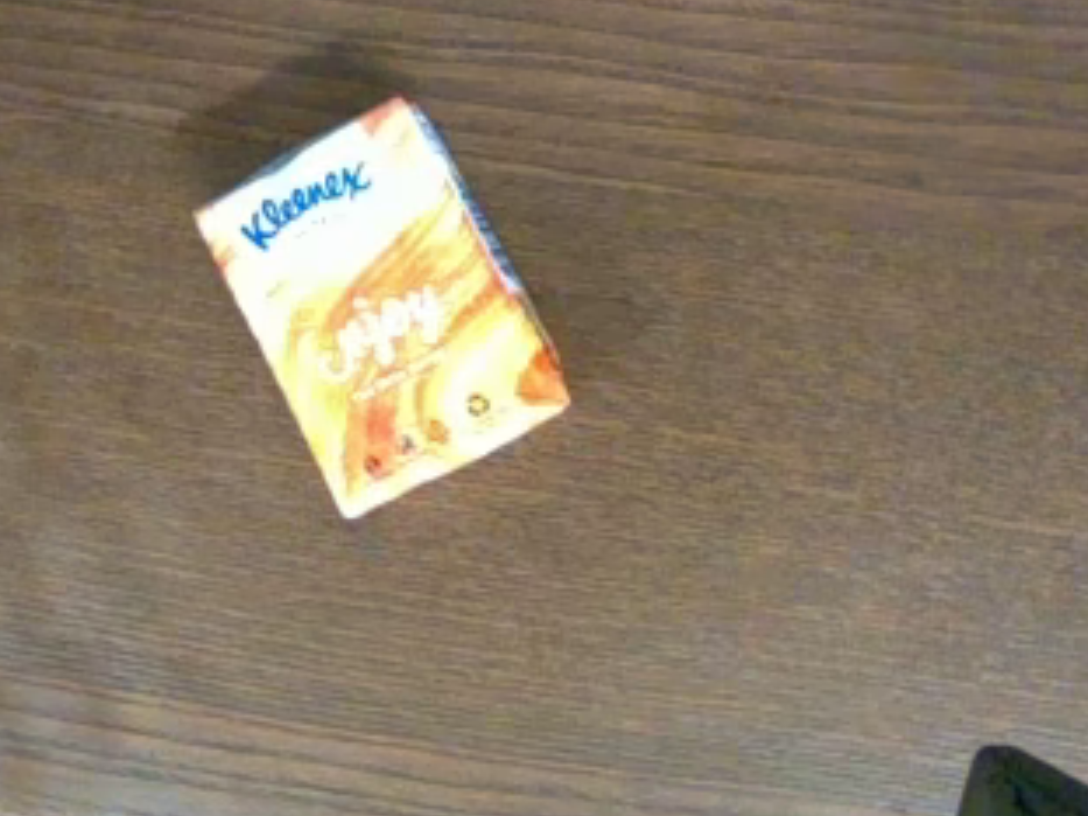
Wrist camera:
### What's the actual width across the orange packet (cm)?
Maybe 5.3 centimetres.

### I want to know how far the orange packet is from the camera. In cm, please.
That's 23.7 centimetres.

